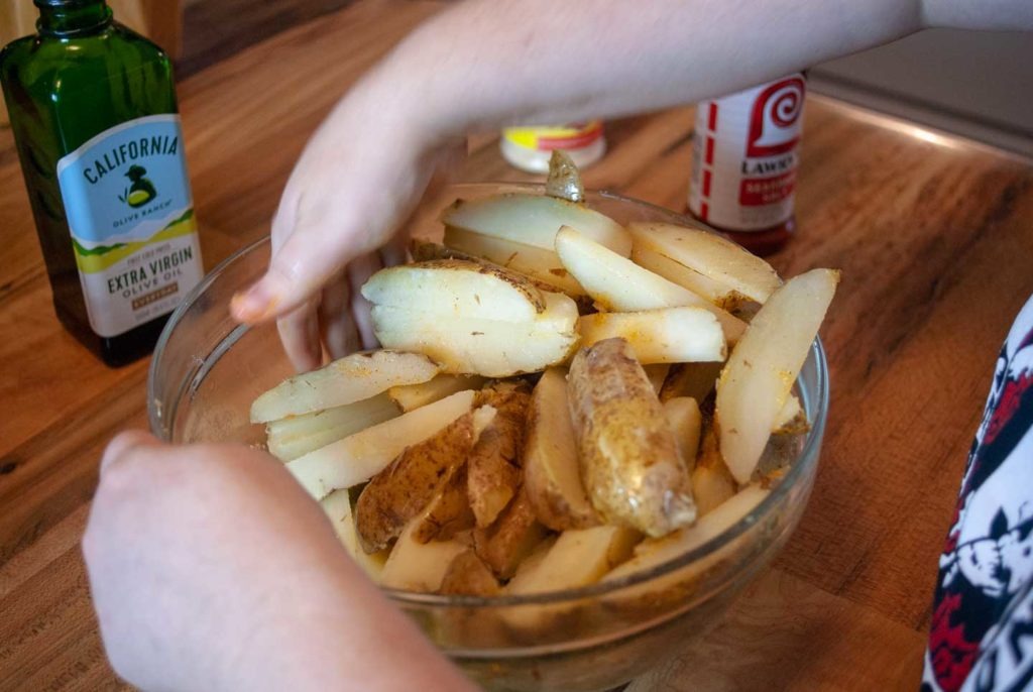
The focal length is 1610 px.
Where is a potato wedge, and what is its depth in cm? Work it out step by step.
Position in the image: (769, 366)
Edge pixels: (729, 470), (814, 269)
Size in the image = √((814 - 729)² + (470 - 269)²) = 218 px
True size ≈ 8.3 cm
Distance from the camera = focal length · true size / size in the image = 1610 · 8.3 / 218 = 61.3 cm
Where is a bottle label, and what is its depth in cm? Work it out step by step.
Position in the image: (131, 222)
Edge pixels: (129, 121), (131, 328)
Size in the image = √((131 - 129)² + (328 - 121)²) = 207 px
True size ≈ 10.1 cm
Distance from the camera = focal length · true size / size in the image = 1610 · 10.1 / 207 = 78.6 cm
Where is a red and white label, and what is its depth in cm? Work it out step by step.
Position in the image: (747, 157)
Edge pixels: (724, 227), (772, 83)
Size in the image = √((772 - 724)² + (227 - 83)²) = 152 px
True size ≈ 8.3 cm
Distance from the camera = focal length · true size / size in the image = 1610 · 8.3 / 152 = 87.9 cm
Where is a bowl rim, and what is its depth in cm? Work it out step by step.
Position in the image: (550, 595)
Edge pixels: (152, 357), (792, 486)
Size in the image = √((792 - 152)² + (486 - 357)²) = 653 px
True size ≈ 22.9 cm
Distance from the camera = focal length · true size / size in the image = 1610 · 22.9 / 653 = 56.5 cm
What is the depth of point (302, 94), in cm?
104.1
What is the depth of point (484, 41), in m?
0.631
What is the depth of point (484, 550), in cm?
58.8
